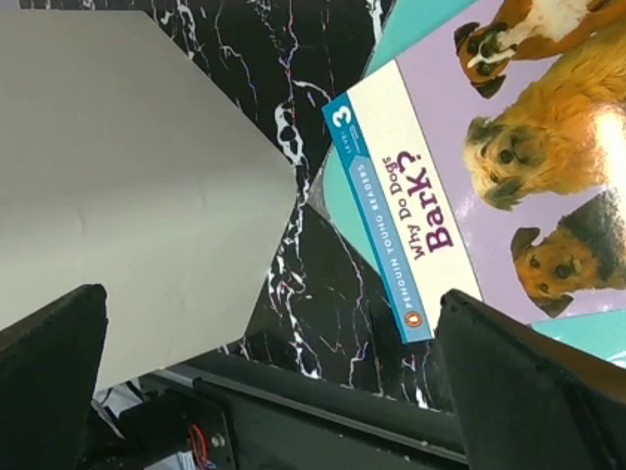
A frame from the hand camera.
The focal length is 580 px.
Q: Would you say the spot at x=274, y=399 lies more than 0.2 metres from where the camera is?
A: Yes.
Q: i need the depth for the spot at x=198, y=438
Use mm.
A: Approximately 599 millimetres.
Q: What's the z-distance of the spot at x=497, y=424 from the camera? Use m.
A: Approximately 0.113 metres.
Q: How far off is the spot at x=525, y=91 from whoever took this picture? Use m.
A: Approximately 0.267 metres.
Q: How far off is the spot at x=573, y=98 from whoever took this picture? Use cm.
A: Approximately 25.2 centimetres.
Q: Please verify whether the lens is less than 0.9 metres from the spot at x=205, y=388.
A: Yes.
